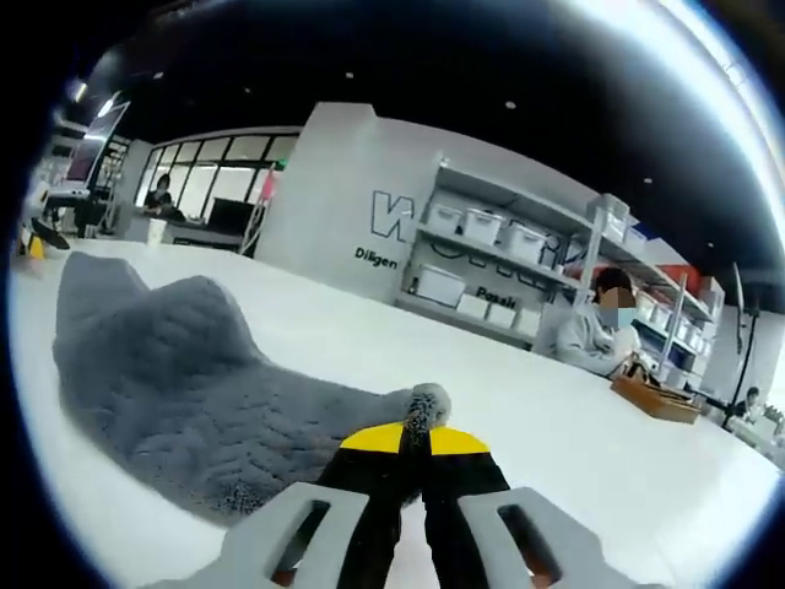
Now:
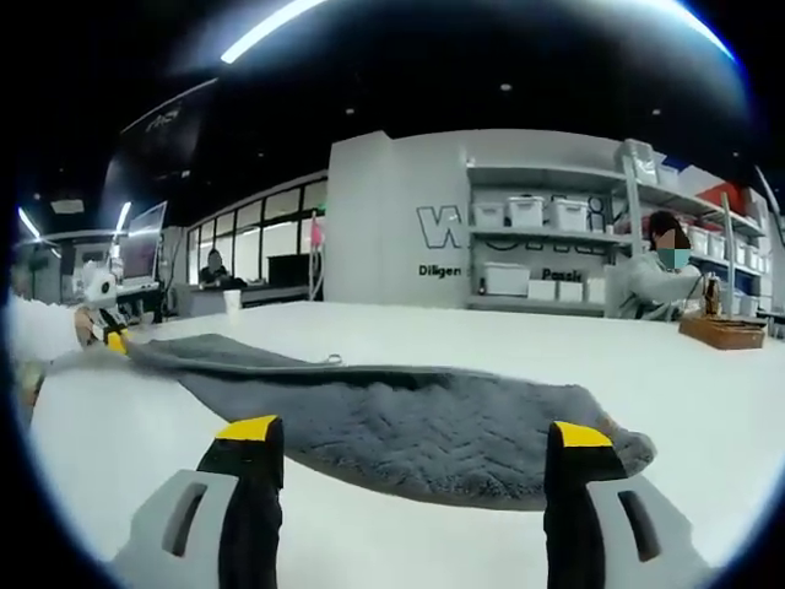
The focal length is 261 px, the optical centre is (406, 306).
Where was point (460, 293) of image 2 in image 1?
[389, 287]
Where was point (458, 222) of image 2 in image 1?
[410, 216]
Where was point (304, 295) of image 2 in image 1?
[236, 246]
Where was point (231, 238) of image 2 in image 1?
[188, 168]
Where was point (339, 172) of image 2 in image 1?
[312, 132]
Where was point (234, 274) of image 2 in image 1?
[178, 206]
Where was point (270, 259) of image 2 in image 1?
[216, 200]
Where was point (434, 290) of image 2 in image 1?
[365, 276]
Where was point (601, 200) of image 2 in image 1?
[559, 240]
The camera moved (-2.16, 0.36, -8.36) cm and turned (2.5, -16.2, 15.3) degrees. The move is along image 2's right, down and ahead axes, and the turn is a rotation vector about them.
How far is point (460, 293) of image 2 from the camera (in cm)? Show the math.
Match in image 1: (389, 287)
Lens distortion: small
With the camera's turn undone = (389, 287) rotated by (-2.5, 16.2, -15.3) degrees = (460, 293)
Parallax in x = 460 - 460 = 0 px, too small to triangulate
Depth ≈ 266.8 cm
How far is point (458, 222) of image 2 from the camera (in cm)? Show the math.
Match in image 1: (410, 216)
Lens distortion: small
With the camera's turn undone = (410, 216) rotated by (-2.5, 16.2, -15.3) degrees = (461, 218)
Parallax in y = 218 - 222 = -4 px, too small to triangulate
Depth ≈ 258.8 cm
